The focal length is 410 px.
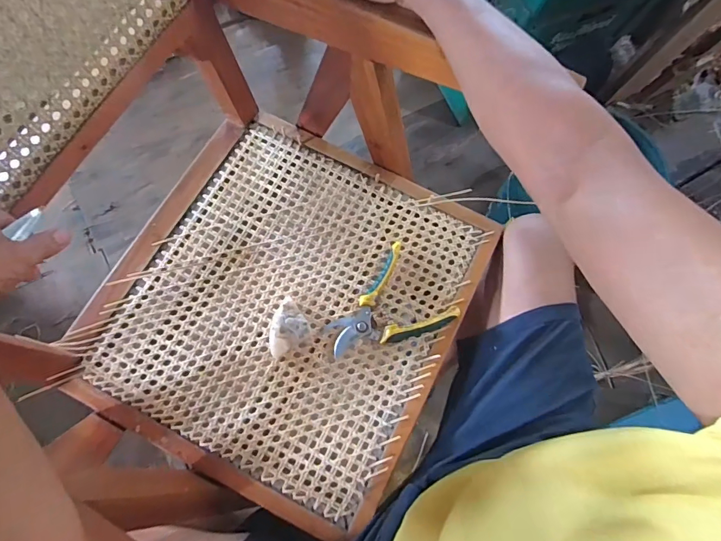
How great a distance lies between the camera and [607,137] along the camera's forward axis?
0.296m

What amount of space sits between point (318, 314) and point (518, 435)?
31.2 cm

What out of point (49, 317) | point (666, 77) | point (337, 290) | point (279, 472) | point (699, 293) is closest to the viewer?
point (699, 293)

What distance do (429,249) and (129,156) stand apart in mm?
953

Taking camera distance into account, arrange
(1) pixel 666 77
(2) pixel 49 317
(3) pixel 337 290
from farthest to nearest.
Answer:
(1) pixel 666 77
(2) pixel 49 317
(3) pixel 337 290

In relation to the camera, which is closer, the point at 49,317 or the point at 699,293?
the point at 699,293

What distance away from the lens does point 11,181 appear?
39.1 centimetres

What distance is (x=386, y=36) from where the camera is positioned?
1.449 ft

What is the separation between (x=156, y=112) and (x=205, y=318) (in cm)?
84.9

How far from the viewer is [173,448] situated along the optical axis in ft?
1.763

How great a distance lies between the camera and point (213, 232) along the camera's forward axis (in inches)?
24.41

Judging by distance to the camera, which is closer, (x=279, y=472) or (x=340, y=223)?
(x=279, y=472)

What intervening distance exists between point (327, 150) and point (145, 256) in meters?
0.320

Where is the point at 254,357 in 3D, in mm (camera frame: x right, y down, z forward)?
(-148, 121, 573)

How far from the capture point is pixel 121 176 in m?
1.132

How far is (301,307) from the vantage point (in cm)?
59.6

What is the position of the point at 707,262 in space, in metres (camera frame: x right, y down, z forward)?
(0.191, -0.004, 0.229)

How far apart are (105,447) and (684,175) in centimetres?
157.5

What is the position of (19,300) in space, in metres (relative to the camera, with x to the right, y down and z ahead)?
(-0.838, 0.073, 1.012)

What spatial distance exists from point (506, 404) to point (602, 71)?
3.261 ft

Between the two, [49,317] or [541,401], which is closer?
[541,401]

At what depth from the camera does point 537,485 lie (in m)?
0.317

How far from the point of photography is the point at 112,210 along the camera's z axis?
3.634 ft
